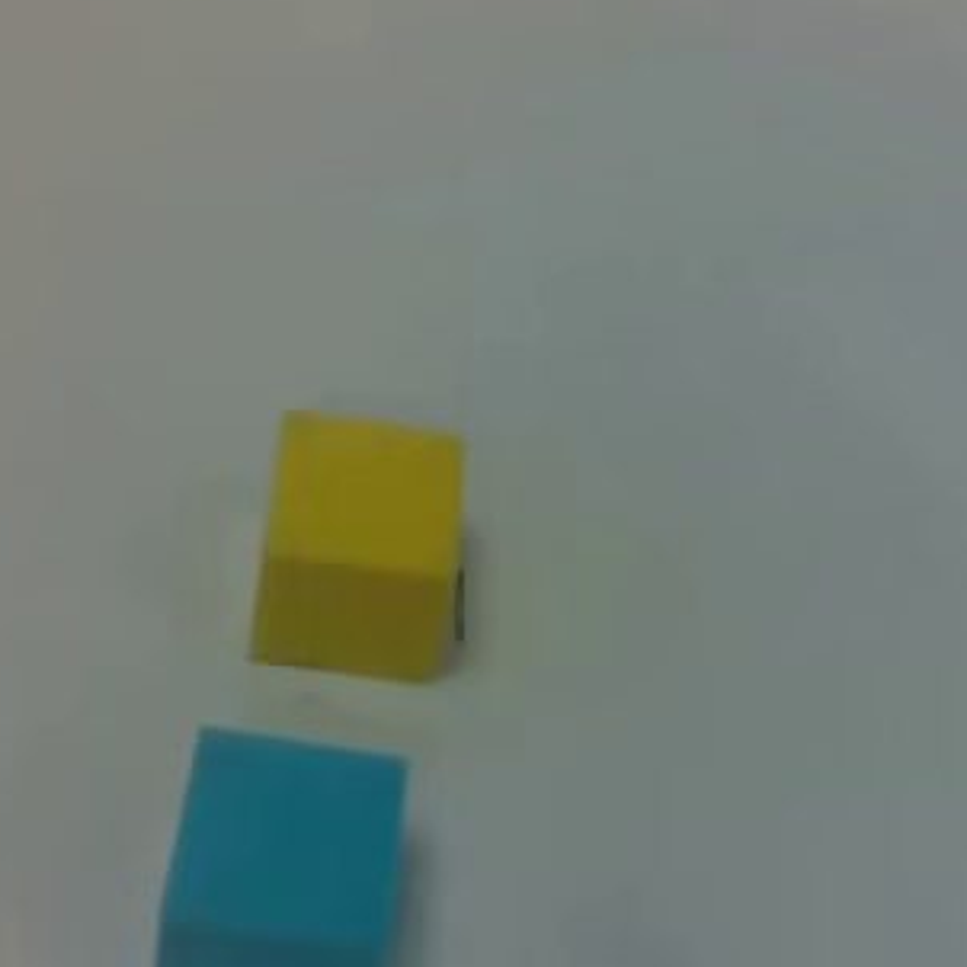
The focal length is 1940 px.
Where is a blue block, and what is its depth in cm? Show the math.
Pixel: (280, 894)
Edges: (171, 865), (400, 898)
Span in the image = √((400 - 171)² + (898 - 865)²) = 231 px
Actual span ≈ 4.1 cm
Depth = focal length · actual span / span in the image = 1940 · 4.1 / 231 = 34.4 cm
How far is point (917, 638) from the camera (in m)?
0.470
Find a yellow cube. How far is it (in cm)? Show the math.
Pixel: (366, 494)
Edges: (346, 669), (378, 425)
Span in the image = √((378 - 346)² + (669 - 425)²) = 246 px
Actual span ≈ 5.3 cm
Depth = focal length · actual span / span in the image = 1940 · 5.3 / 246 = 41.8 cm
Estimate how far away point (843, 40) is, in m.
0.617
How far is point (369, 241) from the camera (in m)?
0.509
